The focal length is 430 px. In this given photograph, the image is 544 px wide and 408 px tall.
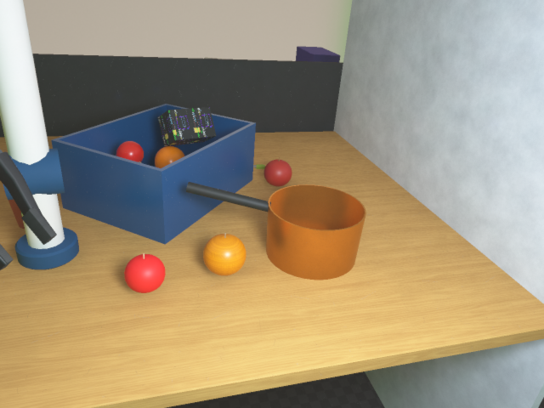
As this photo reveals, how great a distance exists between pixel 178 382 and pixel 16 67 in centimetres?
55.2

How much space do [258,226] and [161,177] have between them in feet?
0.894

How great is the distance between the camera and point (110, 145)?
1107mm

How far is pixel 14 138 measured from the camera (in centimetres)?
72.6

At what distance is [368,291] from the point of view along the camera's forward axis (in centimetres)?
83.1

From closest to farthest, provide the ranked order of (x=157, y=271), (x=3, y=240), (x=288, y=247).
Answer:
(x=157, y=271)
(x=288, y=247)
(x=3, y=240)

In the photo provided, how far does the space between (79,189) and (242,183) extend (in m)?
0.416

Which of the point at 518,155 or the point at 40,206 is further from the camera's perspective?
the point at 518,155

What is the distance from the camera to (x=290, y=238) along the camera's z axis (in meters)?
0.825

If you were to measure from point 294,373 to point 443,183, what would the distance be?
0.679 m

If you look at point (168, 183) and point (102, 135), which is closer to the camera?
point (168, 183)

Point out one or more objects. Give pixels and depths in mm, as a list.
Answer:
- pot [303, 243]: 816 mm
- box [186, 126]: 1105 mm

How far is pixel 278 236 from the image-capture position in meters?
0.847

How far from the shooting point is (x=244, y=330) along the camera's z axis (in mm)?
718

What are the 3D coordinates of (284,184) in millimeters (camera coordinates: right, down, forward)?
(34, -56, 1202)

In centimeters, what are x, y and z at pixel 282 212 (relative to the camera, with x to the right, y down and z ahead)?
(2.4, 1.8, 97.2)

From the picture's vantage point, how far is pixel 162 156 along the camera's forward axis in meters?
1.109

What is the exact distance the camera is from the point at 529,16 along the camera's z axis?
82.9 centimetres
